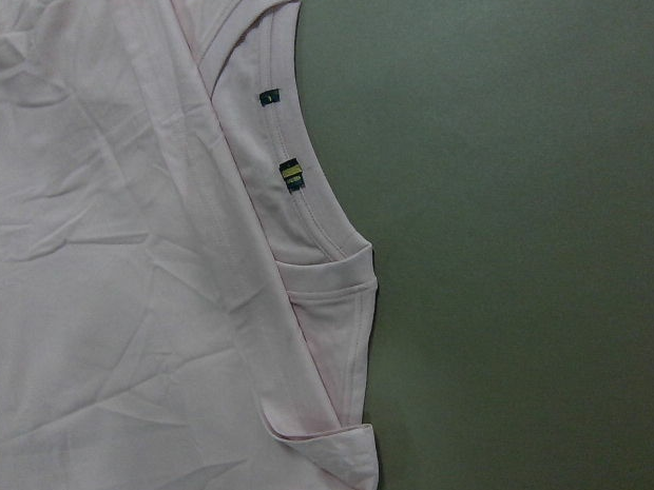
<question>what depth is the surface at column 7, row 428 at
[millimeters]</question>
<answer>Roughly 372 millimeters from the viewpoint.</answer>
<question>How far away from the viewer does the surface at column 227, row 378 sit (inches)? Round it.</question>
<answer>Close to 12 inches.</answer>
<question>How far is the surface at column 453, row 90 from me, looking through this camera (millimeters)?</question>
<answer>260 millimeters.</answer>
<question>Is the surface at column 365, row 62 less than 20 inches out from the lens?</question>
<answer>Yes.</answer>
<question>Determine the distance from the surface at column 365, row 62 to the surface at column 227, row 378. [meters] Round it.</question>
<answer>Around 0.21 meters.</answer>
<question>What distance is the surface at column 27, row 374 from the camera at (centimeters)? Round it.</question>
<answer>37 centimeters, roughly.</answer>
